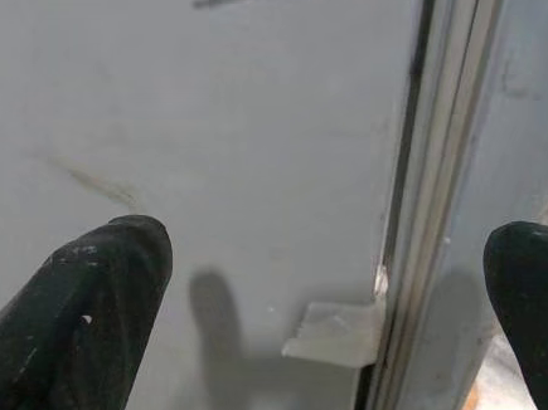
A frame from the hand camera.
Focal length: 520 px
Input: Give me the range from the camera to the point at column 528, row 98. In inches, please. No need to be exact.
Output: The depth is 5in.
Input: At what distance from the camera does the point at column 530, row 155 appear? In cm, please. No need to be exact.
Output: The point at column 530, row 155 sits about 14cm away.
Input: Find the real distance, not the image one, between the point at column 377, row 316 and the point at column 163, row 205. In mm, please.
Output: Around 92mm.
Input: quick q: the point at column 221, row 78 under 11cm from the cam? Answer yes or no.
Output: no
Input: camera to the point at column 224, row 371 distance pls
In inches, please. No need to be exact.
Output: Roughly 9in.
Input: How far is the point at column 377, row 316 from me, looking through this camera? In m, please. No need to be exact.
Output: That's 0.20m.
